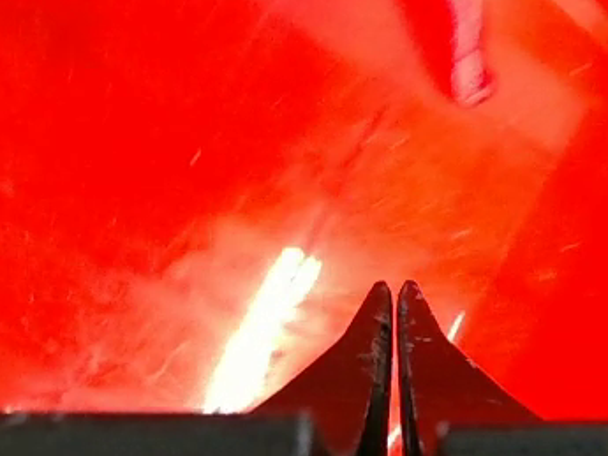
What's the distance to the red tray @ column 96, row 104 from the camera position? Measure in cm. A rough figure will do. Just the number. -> 17
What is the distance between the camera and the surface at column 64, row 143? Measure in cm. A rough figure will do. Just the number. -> 17
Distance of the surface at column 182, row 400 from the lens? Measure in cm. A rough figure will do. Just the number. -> 20
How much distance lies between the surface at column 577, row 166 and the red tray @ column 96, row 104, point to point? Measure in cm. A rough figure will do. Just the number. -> 14
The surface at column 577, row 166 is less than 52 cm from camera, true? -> yes
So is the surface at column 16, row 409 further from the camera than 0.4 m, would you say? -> no
